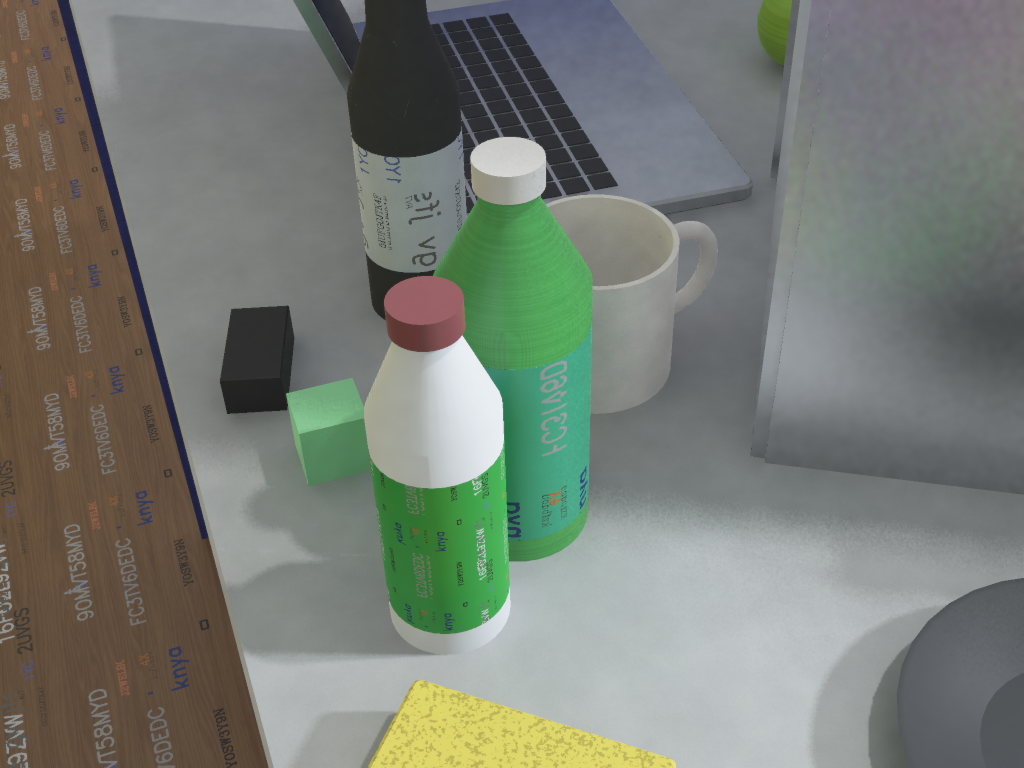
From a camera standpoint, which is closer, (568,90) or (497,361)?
(497,361)

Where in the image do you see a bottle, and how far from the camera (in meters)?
(438, 474), 0.513 meters

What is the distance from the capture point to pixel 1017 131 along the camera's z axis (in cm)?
52.8

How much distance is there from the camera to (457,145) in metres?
0.71

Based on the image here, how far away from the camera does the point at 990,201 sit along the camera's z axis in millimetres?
551

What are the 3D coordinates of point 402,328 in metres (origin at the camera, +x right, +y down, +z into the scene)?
(-0.040, -0.021, 0.484)

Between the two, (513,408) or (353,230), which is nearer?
(513,408)

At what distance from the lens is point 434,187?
0.71m

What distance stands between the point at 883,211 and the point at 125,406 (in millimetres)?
1490

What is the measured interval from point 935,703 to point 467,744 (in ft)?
0.64

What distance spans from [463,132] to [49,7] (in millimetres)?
2274

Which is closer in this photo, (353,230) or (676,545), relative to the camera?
(676,545)

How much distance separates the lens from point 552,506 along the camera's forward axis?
0.61 metres

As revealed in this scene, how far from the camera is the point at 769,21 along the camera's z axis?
957mm

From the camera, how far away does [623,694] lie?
57.1cm

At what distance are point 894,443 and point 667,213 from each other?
0.840ft

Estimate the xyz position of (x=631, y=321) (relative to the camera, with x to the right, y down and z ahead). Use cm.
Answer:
(6.1, -3.2, 66.8)

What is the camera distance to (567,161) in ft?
2.87
